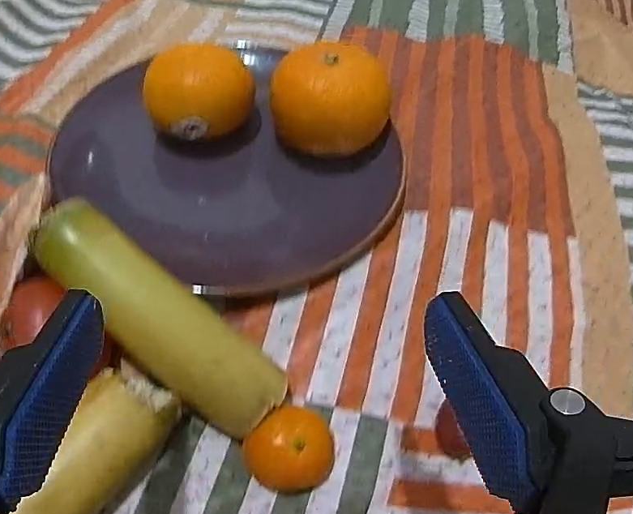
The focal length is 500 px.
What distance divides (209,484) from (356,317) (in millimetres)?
93

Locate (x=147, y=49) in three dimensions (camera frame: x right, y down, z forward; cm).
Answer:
(-13.0, -15.9, 34.8)

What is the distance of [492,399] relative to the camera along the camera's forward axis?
0.081m

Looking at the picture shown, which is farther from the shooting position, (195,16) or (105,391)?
(195,16)

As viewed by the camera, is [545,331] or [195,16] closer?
[545,331]

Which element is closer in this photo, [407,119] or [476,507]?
[476,507]

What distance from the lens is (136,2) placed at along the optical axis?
38.1 cm

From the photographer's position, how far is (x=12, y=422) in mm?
67

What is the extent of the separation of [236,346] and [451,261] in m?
0.116

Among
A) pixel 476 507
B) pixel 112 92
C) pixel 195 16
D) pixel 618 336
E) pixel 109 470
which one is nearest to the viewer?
pixel 109 470

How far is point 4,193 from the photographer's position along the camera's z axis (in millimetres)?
242

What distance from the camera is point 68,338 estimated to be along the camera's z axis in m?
0.090

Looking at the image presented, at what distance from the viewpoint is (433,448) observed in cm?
19.7

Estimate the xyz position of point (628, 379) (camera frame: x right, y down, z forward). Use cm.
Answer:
(15.4, 6.6, 20.9)

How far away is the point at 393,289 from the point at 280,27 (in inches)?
9.94

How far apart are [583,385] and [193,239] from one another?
7.90 inches

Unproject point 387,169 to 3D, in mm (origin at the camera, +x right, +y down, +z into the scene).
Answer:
(38, -46, 263)

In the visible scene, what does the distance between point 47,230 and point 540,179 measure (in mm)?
256

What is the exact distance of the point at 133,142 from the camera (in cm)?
26.9

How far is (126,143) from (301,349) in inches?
6.18

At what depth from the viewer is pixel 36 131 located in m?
0.269

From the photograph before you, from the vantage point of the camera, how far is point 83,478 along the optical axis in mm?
147

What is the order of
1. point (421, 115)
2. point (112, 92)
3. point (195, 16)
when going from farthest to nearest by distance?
1. point (195, 16)
2. point (421, 115)
3. point (112, 92)
